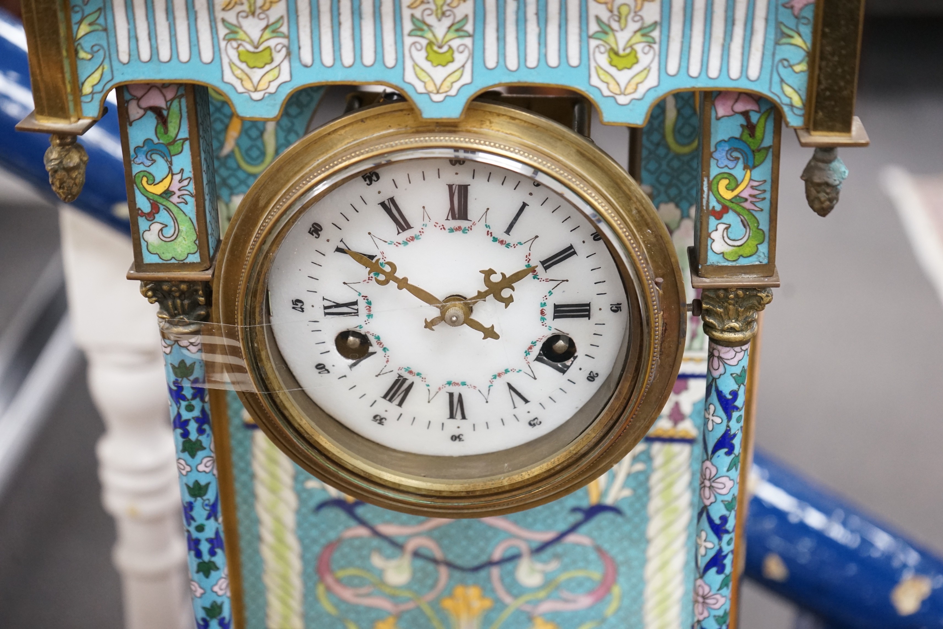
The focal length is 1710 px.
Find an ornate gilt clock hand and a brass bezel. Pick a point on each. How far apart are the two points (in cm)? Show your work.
Ornate gilt clock hand: pixel (446, 308), depth ~ 43.7 cm
Brass bezel: pixel (459, 137), depth ~ 41.7 cm
Difference across the image ~ 4.2 cm
Depth difference = 43.7 - 41.7 = 2.0 cm
Total distance = sqrt(difference across the image**2 + depth difference**2) = sqrt(4.2**2 + 2.0**2) = 4.7 cm
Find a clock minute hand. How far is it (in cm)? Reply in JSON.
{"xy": [393, 277], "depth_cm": 43.5}
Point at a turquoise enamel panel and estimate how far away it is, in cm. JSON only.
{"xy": [739, 180], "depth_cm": 42.8}
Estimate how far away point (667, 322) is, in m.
0.43
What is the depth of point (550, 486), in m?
0.45
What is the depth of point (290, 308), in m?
0.44
